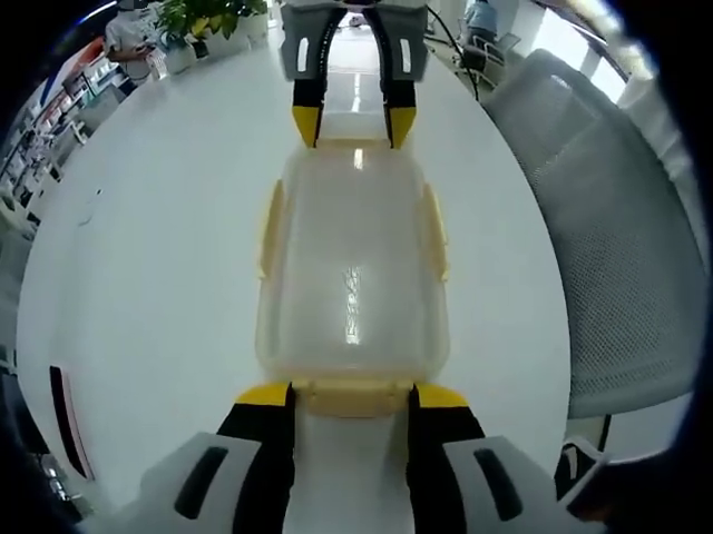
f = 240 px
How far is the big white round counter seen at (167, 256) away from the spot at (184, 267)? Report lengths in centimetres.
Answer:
2.6 cm
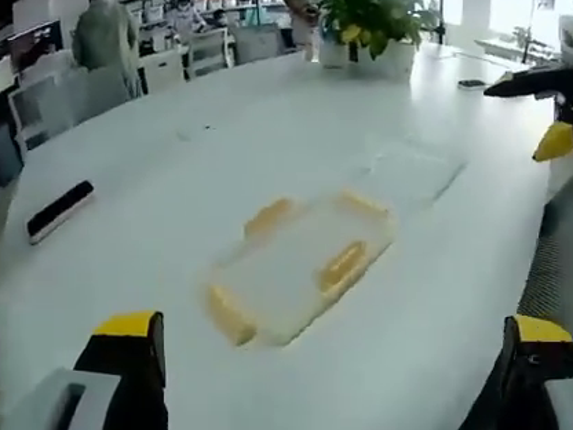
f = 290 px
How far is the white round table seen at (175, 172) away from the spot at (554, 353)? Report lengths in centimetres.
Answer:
48.5 cm
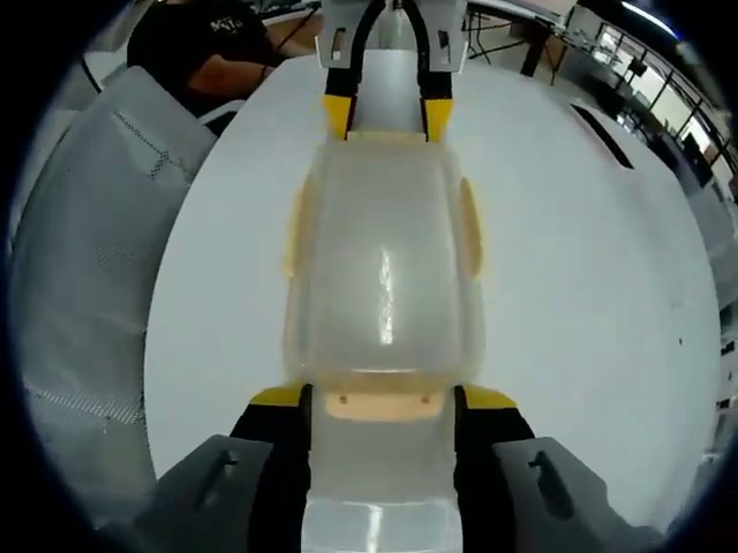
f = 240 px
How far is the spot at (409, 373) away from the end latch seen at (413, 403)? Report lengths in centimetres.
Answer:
1.7 cm
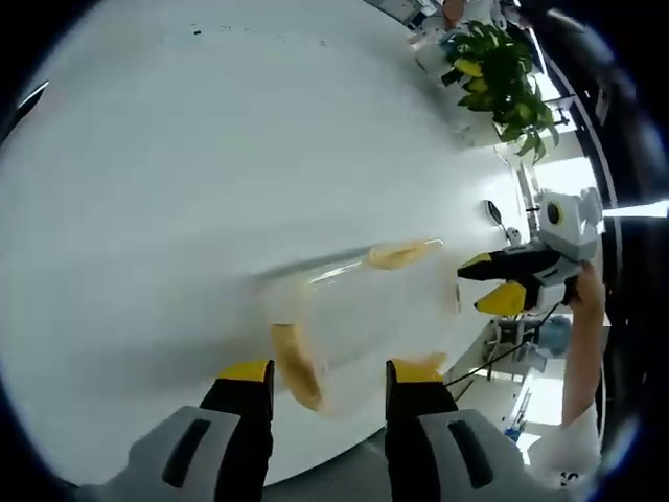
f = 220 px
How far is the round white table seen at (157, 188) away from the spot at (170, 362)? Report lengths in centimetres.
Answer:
13.9 cm
